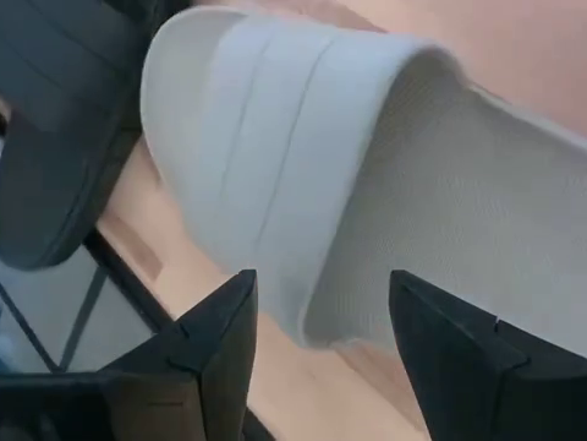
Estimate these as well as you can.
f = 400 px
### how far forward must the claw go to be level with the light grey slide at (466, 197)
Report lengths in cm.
4.4

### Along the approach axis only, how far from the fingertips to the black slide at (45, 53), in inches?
5.2

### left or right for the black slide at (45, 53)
left

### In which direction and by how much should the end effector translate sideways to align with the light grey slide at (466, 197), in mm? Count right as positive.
52

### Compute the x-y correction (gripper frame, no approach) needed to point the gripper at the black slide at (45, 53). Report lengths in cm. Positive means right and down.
-14.4, -6.4

